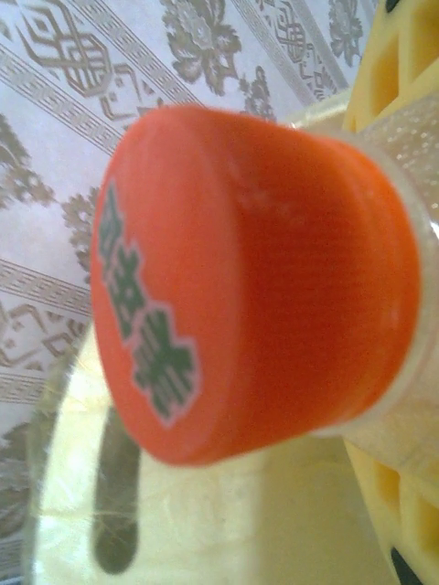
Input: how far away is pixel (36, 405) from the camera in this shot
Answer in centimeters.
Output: about 19.0 centimetres
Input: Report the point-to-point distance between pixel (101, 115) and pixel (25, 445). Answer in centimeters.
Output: about 18.2 centimetres
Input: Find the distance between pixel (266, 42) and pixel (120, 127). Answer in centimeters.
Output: about 15.1 centimetres
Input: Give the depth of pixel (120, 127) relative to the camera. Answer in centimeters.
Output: about 19.8 centimetres
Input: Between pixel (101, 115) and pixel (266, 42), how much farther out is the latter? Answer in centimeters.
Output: about 7.9 centimetres
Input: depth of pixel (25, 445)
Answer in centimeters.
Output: about 18.9 centimetres
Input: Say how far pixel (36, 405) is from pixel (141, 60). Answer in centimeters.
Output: about 20.0 centimetres
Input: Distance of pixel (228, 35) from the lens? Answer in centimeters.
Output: about 24.2 centimetres
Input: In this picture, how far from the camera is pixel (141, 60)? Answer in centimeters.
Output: about 20.1 centimetres
